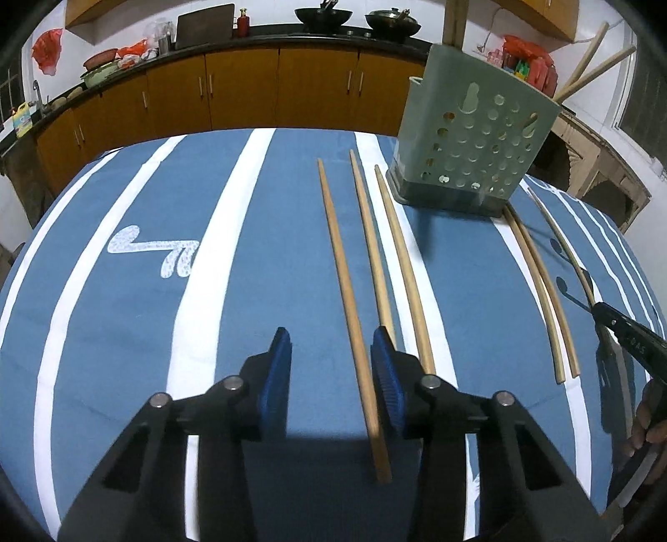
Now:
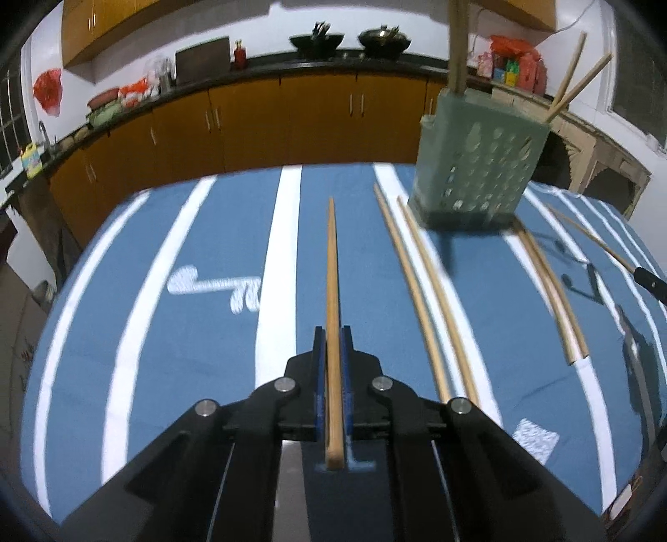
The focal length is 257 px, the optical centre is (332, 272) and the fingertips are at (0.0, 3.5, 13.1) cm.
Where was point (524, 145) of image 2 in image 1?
[529, 123]
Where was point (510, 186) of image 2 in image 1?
[508, 168]
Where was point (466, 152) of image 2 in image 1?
[459, 115]
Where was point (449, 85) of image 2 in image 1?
[444, 38]
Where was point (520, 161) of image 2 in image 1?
[523, 140]
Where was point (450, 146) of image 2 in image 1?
[440, 105]
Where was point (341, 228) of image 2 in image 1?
[303, 193]
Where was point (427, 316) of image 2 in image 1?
[389, 302]
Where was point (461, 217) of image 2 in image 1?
[446, 193]
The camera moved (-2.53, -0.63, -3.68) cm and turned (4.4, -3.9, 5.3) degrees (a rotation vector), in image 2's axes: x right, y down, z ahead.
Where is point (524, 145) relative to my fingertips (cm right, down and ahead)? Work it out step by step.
In image 1: (529, 123)
Lens distortion: too large to triangulate
Depth ~ 17.3 cm
Right of the camera ~ 18.6 cm
Down from the camera ~ -12.3 cm
From the fingertips = (right, down, depth) - fingertips = (18.6, -12.3, 17.3) - (0.0, 3.5, 13.1) = (18.6, -15.8, 4.2) cm
Would closing now pinch that exact spot? no
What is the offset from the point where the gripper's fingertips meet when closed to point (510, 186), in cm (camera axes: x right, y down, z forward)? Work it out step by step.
In image 1: (508, 168)
Lens distortion: too large to triangulate
Depth ~ 21.5 cm
Right of the camera ~ 19.1 cm
Down from the camera ~ -9.1 cm
From the fingertips = (right, down, depth) - fingertips = (19.1, -9.1, 21.5) - (0.0, 3.5, 13.1) = (19.1, -12.6, 8.4) cm
Would closing now pinch that exact spot? no
